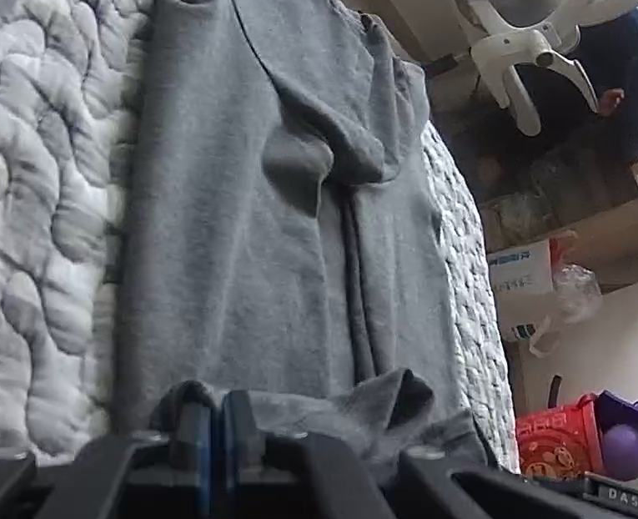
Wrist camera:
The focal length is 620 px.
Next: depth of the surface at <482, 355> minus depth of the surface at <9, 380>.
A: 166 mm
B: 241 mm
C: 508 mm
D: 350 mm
D
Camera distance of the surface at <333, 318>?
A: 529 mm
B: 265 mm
B
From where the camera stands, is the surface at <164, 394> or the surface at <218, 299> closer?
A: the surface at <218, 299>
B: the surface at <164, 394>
B
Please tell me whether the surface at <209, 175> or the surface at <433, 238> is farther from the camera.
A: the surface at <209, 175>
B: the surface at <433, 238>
B
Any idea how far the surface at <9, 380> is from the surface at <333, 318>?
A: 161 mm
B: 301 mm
A
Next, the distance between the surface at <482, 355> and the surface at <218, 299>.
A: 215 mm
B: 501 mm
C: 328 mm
C
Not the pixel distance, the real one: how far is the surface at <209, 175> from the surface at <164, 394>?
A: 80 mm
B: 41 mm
A
